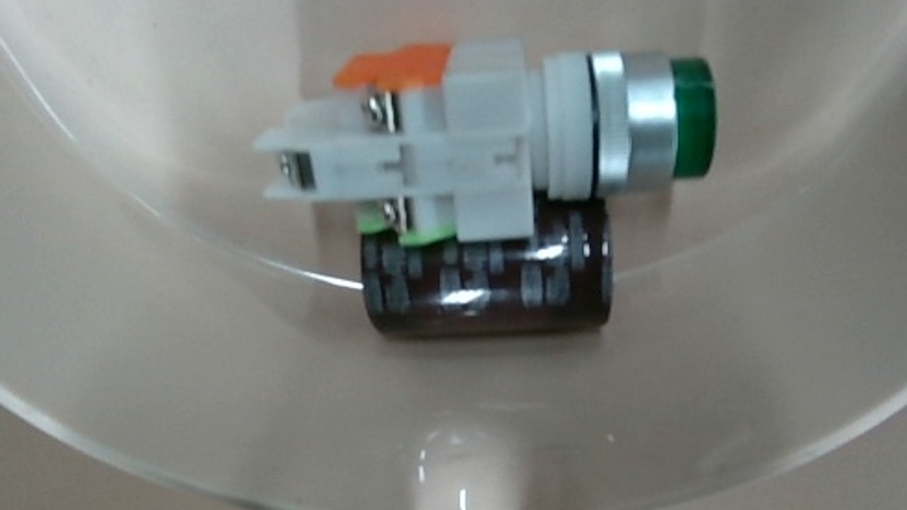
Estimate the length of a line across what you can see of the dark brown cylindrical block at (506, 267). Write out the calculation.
Physical size ≈ 5.5 cm
Edges: (360, 276), (611, 261)
Size in the image = √((611 - 360)² + (276 - 261)²) = 251 px
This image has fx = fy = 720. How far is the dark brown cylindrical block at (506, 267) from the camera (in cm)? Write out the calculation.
Distance = focal length · physical size / size in the image = 720 · 5.5 / 251 = 15.8 cm
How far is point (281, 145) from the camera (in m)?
0.15
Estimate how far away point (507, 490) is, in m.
0.14
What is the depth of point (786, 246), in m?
0.16
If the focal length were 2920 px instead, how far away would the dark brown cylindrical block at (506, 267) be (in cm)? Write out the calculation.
Distance = focal length · physical size / size in the image = 2920 · 5.5 / 251 = 64.0 cm
